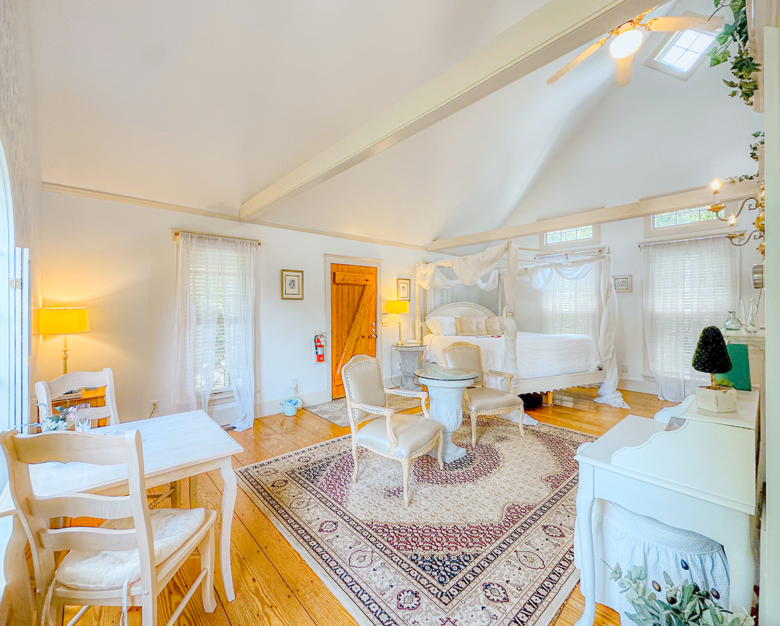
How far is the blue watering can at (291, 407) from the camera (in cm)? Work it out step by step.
Opposite edges: (281, 404), (302, 404)
Actual size ≈ 26.9 cm
Size in the image = 302 − 281 = 21 px
Focal length ≈ 340 px
Distance from the camera = focal length × actual size / size in the image = 340 × 26.9 / 21 = 435.5 cm
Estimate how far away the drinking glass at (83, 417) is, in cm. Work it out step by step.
Opposite edges: (83, 403), (83, 431)
Actual size ≈ 13.4 cm
Size in the image = 431 − 403 = 28 px
Distance from the camera = focal length × actual size / size in the image = 340 × 13.4 / 28 = 162.7 cm
